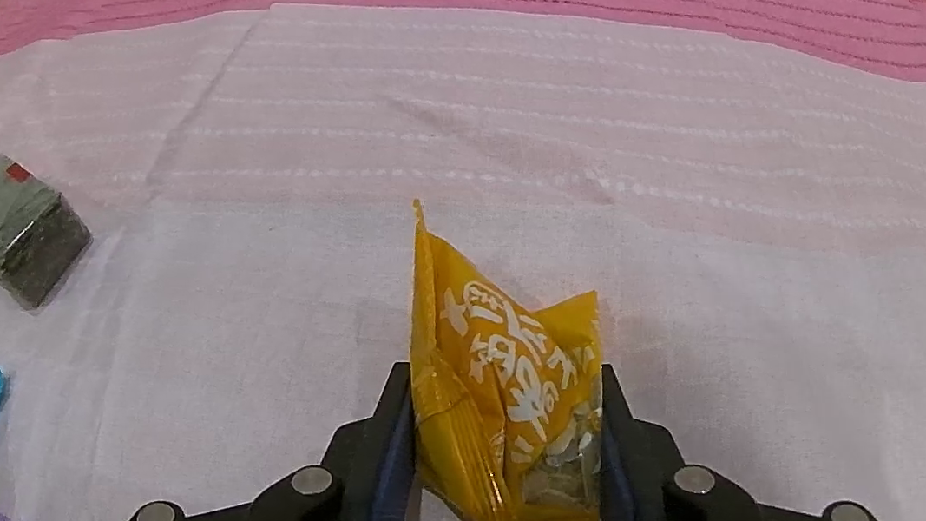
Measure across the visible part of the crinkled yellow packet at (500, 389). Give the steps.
True size ≈ 3.4 cm
Endpoints: (412, 393), (599, 386)
Size in pixels = √((599 − 412)² + (393 − 386)²) = 187 px
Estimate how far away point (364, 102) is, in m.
0.19
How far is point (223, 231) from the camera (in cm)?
15.1
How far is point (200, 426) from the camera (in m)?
0.12
